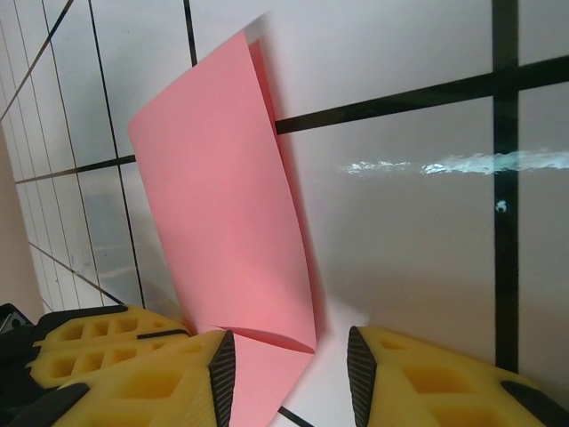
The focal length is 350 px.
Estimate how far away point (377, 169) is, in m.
0.08
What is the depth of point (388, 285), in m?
0.09
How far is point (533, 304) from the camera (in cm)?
6.4
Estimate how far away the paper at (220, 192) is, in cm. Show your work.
Physical span ~ 12.8 cm
Edge pixels: (187, 72), (279, 406)
Span in the image = sqrt((279 - 187)**2 + (406 - 72)**2) = 346 px
Depth = focal length * physical span / span in the image = 350 * 12.8 / 346 = 12.9 cm
